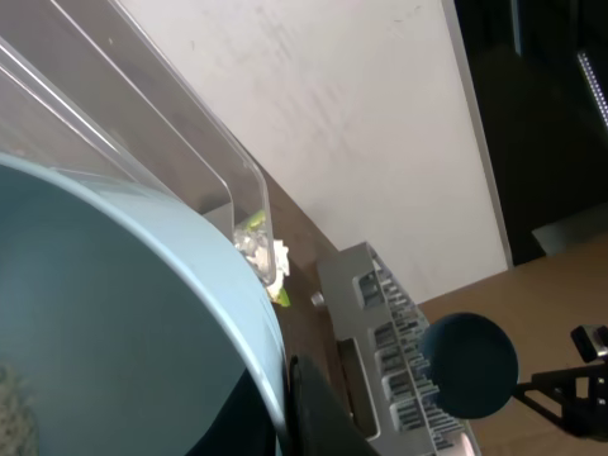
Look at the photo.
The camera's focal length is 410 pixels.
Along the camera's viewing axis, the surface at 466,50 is 665 mm out.
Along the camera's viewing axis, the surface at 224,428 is 60 mm out.
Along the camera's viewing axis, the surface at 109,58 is 284 mm out.
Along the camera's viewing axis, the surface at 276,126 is 666 mm out.
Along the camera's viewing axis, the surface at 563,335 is 1061 mm out.
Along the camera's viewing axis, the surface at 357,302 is 697 mm out.
